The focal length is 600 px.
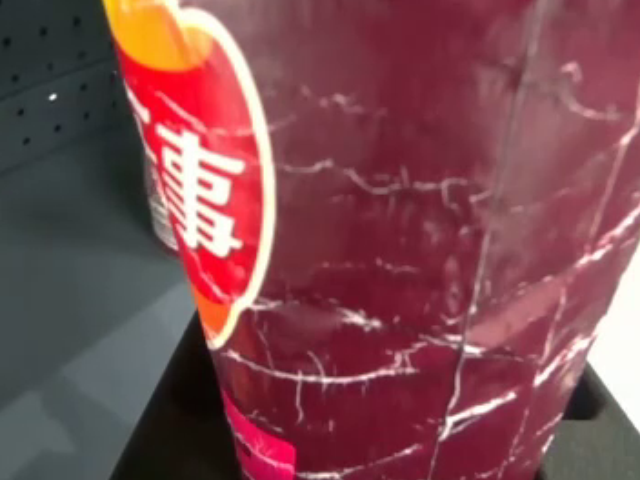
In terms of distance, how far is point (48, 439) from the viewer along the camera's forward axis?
0.279 meters

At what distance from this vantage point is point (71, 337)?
1.057ft

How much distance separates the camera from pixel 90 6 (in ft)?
1.269

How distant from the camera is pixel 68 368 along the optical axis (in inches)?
12.14
